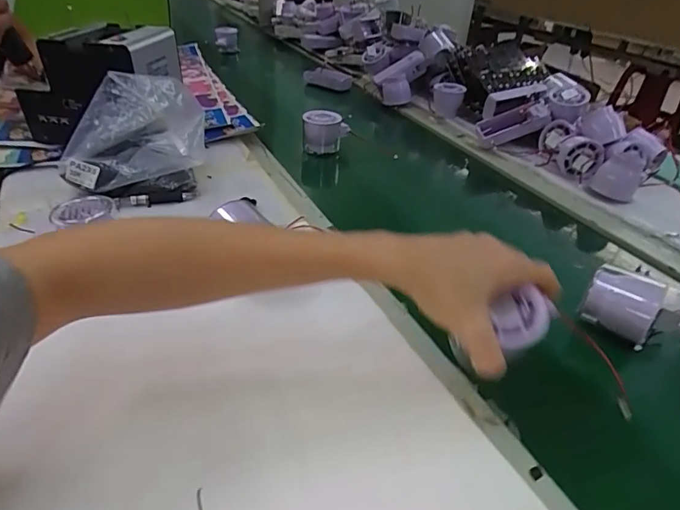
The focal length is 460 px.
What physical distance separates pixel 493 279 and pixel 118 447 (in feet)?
0.851

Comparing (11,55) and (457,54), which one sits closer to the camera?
(11,55)

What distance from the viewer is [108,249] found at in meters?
0.264

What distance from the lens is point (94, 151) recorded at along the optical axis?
1.748ft

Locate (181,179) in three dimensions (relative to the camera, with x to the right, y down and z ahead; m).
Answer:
(-0.193, -0.092, 0.552)

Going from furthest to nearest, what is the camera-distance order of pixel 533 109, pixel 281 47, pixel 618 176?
pixel 281 47, pixel 533 109, pixel 618 176

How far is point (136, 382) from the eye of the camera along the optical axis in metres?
0.322

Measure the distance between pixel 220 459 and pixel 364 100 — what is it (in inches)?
31.79

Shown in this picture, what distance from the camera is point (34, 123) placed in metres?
0.652

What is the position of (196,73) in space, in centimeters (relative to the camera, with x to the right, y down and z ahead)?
(-32.2, -40.8, 102.4)

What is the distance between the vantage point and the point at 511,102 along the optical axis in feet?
2.383

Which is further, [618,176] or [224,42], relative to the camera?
[224,42]

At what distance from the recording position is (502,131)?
723mm

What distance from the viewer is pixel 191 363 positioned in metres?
0.341

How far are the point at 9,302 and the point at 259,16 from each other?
1.778m

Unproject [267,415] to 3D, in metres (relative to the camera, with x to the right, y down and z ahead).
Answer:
(-0.049, 0.109, 0.310)

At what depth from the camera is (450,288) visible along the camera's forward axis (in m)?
0.291

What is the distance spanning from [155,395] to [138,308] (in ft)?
0.229

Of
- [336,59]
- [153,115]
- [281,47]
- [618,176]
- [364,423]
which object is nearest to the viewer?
[364,423]

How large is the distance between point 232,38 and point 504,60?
728 mm

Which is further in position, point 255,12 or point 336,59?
point 255,12

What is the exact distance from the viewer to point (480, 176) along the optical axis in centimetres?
78.7

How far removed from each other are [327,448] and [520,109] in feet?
2.045
